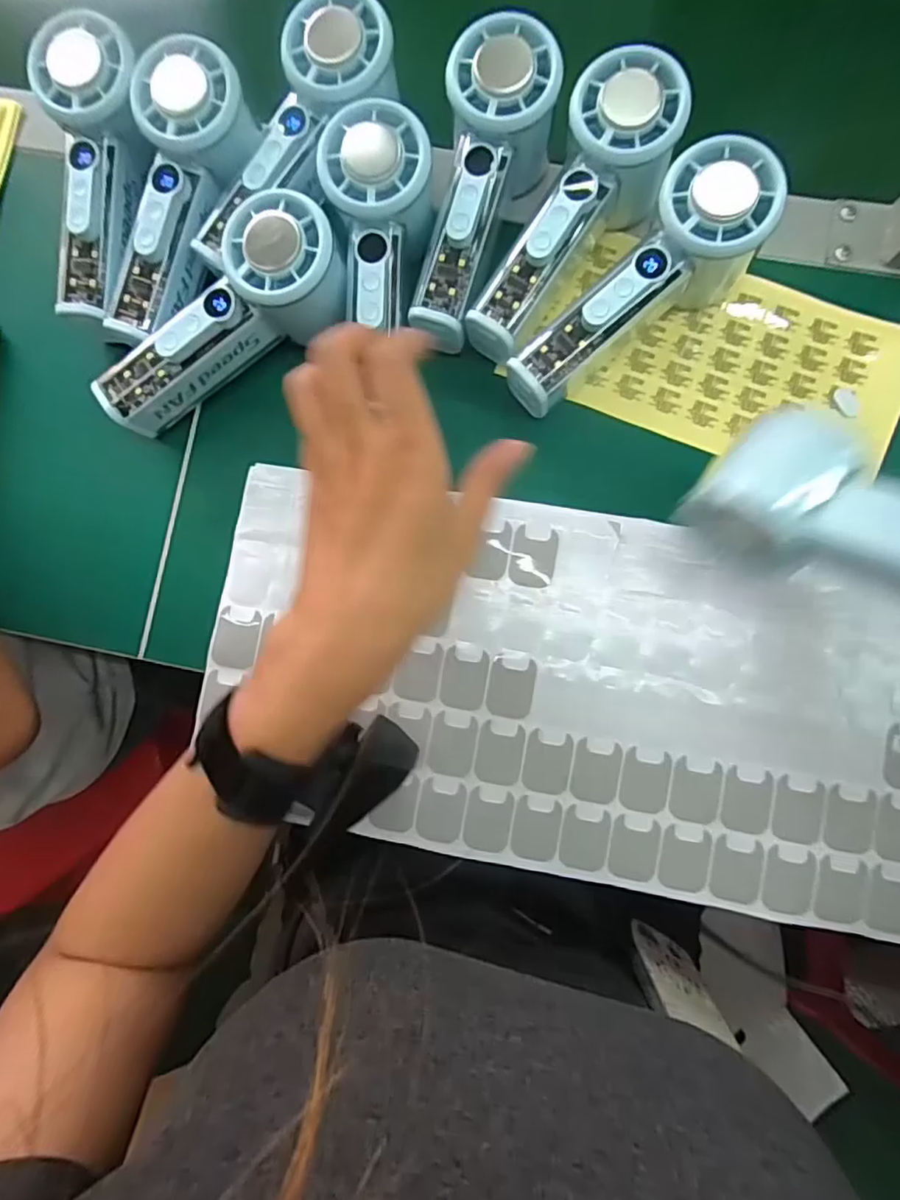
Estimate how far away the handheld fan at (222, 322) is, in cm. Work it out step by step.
Endpoints: (321, 207), (134, 432)
True span ~ 16.0 cm
Apparent span = sqrt((321 - 134)**2 + (432 - 207)**2) = 293 px
Focal length ~ 580 px
Depth = focal length * true span / apparent span = 580 * 16.0 / 293 = 31.7 cm
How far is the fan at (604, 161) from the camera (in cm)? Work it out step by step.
Endpoints: (657, 47), (503, 367)
True span ~ 18.9 cm
Apparent span = sqrt((657 - 503)**2 + (367 - 47)**2) = 355 px
Depth = focal length * true span / apparent span = 580 * 18.9 / 355 = 30.9 cm
